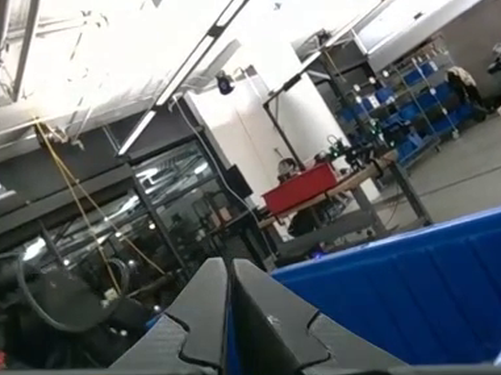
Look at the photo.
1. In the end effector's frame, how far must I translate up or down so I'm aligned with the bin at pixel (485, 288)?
10.1 centimetres down
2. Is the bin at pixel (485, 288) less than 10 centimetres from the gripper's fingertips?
No
